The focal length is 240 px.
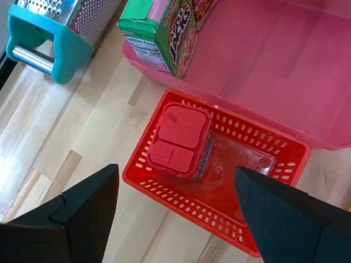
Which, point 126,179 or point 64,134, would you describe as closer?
point 126,179

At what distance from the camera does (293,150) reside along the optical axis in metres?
0.233

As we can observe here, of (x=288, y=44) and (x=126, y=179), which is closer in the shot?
(x=126, y=179)

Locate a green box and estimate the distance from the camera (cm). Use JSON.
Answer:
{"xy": [164, 32], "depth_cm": 22.3}

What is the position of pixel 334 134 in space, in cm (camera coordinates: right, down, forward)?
(17.4, 0.4, 27.4)

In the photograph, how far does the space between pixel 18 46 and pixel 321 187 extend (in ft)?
1.419

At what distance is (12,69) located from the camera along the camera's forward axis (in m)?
0.386

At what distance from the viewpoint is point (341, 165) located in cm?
26.5

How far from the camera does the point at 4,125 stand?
1.185 feet

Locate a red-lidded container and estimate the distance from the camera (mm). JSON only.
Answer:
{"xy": [177, 141], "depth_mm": 216}

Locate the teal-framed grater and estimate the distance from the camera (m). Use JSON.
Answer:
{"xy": [59, 30], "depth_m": 0.284}

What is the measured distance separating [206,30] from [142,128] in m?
0.162

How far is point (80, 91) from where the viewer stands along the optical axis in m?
0.349

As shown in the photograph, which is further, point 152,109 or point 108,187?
point 152,109

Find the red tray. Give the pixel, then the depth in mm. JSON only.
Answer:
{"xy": [226, 183], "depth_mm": 280}

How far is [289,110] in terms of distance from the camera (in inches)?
11.36

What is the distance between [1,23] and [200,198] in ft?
5.762

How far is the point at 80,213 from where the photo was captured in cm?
6.3

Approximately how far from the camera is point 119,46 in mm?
354

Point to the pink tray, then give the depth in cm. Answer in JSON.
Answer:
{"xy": [307, 73], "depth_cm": 29.5}

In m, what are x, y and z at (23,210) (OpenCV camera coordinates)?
(-0.219, 0.114, 0.321)

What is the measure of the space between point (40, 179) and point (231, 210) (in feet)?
0.874
